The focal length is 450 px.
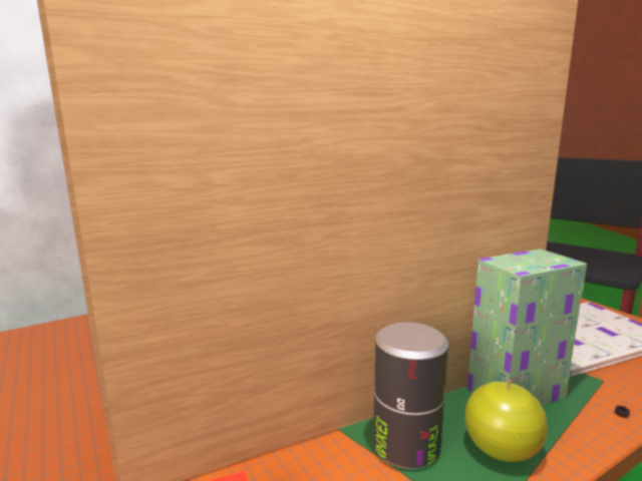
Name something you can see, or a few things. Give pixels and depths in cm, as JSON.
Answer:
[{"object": "box", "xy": [526, 322], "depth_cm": 45.8}, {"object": "can", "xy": [409, 394], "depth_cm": 39.1}]

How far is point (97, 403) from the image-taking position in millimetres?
522

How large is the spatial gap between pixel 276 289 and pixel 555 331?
308mm

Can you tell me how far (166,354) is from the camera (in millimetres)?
371

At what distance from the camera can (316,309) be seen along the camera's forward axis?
1.390 ft

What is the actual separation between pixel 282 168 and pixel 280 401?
223mm

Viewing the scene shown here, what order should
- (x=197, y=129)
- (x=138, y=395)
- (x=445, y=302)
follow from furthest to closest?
1. (x=445, y=302)
2. (x=138, y=395)
3. (x=197, y=129)

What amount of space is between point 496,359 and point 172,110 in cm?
40.6

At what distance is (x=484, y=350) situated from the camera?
501 millimetres

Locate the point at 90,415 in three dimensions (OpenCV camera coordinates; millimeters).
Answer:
(-259, 197, 501)

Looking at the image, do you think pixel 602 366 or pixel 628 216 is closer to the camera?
pixel 602 366

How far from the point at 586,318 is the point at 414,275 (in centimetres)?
40.4

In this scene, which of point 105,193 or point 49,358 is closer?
point 105,193

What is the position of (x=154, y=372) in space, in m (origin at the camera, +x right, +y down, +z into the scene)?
(-0.138, 0.110, 0.371)

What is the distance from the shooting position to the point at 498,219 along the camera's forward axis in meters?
0.498

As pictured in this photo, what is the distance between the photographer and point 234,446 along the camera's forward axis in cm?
42.1

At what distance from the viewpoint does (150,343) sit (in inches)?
14.31

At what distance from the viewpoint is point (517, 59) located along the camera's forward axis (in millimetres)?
455
